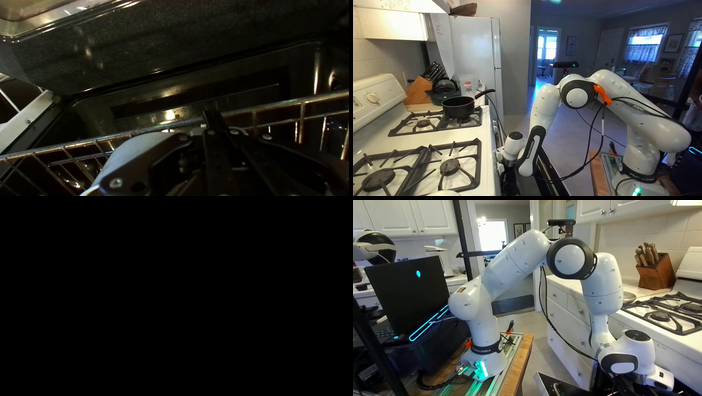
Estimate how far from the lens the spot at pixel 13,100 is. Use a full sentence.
The spot at pixel 13,100 sits 49.9 centimetres from the camera.
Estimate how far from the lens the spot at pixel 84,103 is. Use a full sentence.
The spot at pixel 84,103 sits 51.5 centimetres from the camera.
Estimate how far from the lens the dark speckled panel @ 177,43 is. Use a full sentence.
The dark speckled panel @ 177,43 sits 33.5 centimetres from the camera.
